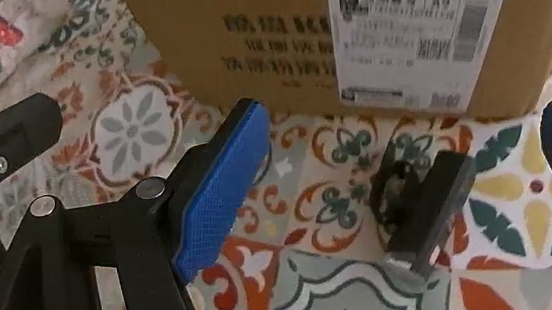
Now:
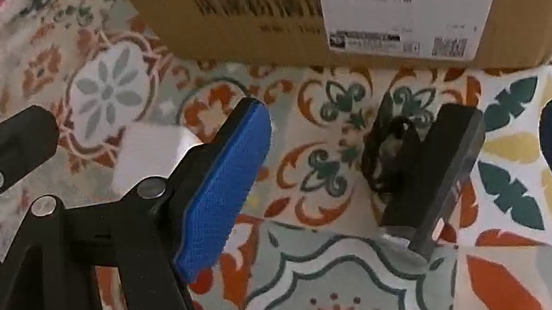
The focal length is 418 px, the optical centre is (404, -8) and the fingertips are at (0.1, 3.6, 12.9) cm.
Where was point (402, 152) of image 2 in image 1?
[405, 190]
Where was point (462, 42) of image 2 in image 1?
[456, 96]
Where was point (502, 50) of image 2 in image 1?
[491, 102]
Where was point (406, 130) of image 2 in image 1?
[407, 172]
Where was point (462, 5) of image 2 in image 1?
[456, 69]
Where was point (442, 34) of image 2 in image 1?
[438, 90]
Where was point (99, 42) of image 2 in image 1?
[121, 83]
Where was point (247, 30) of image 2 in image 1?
[269, 84]
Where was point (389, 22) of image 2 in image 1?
[393, 81]
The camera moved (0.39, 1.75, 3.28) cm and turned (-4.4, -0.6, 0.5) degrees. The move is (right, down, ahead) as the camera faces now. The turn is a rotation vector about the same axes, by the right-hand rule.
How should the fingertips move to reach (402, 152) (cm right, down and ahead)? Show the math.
Match in image 1: (405, 190)
Lens distortion: too large to triangulate
Estimated depth ≈ 17.2 cm
Right of the camera ≈ -0.1 cm
Down from the camera ≈ 6.9 cm
Offset = (right, down, depth) − fingertips = (-0.1, 6.9, 17.2) − (0.1, 3.6, 12.9) = (-0.2, 3.3, 4.3) cm
Between the fingers? no
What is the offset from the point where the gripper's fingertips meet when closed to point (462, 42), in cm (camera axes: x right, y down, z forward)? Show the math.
Match in image 1: (456, 96)
Lens distortion: too large to triangulate
Estimated depth ≈ 20.4 cm
Right of the camera = (x − centre x) × depth ÷ focal length = (462 − 404) × 20.4 ÷ 418 = 2.8 cm
Down from the camera = (y − centre y) × depth ÷ focal length = (42 − (-8)) × 20.4 ÷ 418 = 2.4 cm
Offset = (right, down, depth) − fingertips = (2.8, 2.4, 20.4) − (0.1, 3.6, 12.9) = (2.7, -1.2, 7.5) cm
Between the fingers? no
